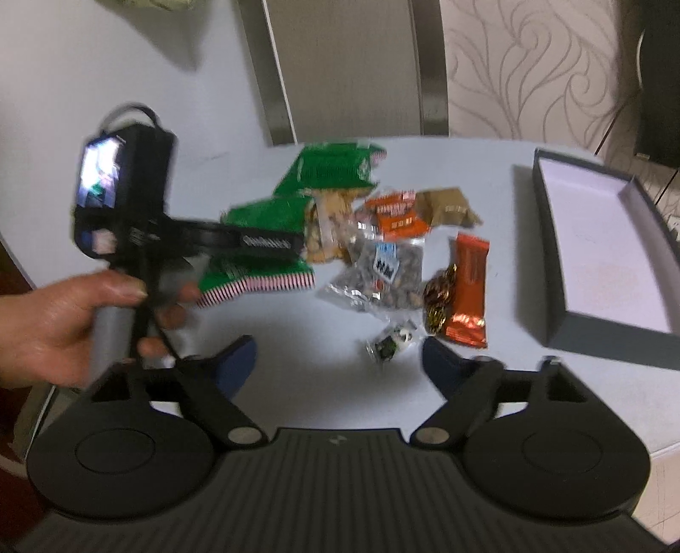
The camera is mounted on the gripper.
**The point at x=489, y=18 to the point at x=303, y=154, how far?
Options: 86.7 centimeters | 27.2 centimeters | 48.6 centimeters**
48.6 centimeters

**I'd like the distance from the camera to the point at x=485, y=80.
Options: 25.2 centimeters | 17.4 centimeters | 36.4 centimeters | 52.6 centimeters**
52.6 centimeters

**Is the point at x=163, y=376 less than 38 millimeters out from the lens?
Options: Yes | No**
No

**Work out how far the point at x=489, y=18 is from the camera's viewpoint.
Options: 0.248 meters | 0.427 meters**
0.427 meters

